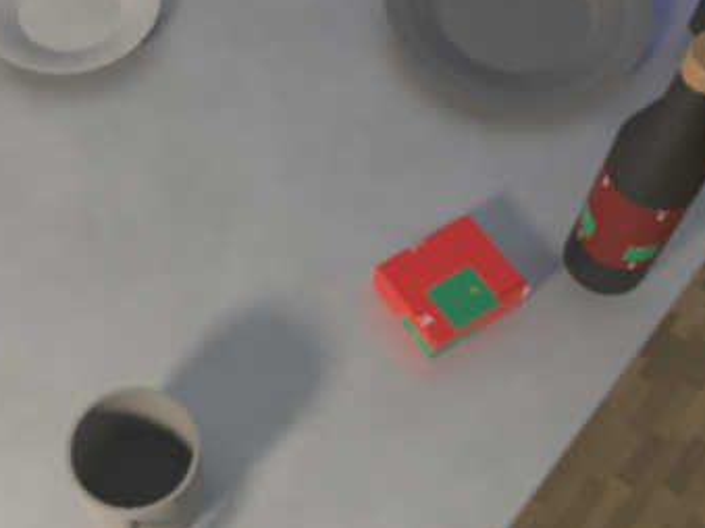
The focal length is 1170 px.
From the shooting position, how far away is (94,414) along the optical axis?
69.4 cm

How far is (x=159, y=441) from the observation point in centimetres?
75.8

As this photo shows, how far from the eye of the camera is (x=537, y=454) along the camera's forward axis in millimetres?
777

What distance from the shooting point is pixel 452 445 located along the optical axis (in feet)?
2.545

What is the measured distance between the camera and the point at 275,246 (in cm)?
83.7

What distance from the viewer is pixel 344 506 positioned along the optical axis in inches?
29.57

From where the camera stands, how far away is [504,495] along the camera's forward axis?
762 mm

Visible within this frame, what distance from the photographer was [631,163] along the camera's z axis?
0.716m

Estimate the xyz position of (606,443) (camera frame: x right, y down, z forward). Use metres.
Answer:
(0.347, 0.248, 1.643)

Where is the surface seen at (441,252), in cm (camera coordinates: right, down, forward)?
(6.0, -0.8, 81.2)

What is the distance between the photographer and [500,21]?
940mm

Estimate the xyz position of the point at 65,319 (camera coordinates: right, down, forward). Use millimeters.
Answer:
(-199, 38, 798)
